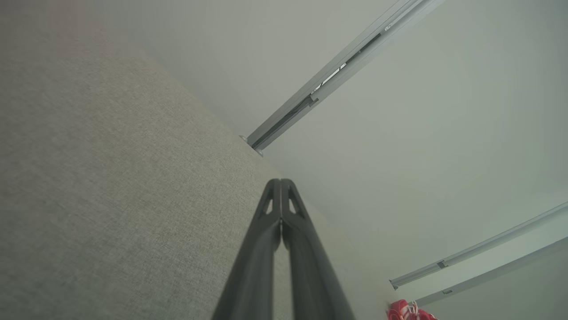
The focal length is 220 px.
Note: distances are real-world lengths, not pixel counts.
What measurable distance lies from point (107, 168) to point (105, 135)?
36 millimetres

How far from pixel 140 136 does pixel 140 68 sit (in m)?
0.138

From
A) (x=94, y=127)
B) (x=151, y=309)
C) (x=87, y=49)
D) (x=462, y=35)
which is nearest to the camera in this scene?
(x=151, y=309)

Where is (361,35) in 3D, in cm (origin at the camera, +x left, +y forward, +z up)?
(-19.4, 52.7, 29.2)

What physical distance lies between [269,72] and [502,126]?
73.5 cm

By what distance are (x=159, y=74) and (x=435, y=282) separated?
3.893ft

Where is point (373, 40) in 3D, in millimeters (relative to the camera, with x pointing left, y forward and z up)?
(-228, 538, 285)

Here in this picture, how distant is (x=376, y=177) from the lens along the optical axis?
2.529ft

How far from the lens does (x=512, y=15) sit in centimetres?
51.2

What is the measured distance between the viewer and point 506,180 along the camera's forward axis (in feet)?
2.414

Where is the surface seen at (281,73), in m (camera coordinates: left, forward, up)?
(0.003, 0.618, 0.231)

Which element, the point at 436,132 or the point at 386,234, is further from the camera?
the point at 386,234

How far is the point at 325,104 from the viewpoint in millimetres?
665

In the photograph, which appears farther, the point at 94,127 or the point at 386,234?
the point at 386,234

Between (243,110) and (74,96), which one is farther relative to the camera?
(243,110)

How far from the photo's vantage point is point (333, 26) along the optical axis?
0.556m

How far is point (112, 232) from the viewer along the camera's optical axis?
0.501 feet

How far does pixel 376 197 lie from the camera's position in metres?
0.813

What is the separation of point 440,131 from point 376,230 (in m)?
0.451

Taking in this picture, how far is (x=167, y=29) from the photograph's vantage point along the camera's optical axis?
0.574m

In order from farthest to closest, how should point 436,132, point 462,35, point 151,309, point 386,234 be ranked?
point 386,234, point 436,132, point 462,35, point 151,309

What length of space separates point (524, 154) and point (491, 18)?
475 millimetres

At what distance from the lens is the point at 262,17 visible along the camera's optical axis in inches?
21.73
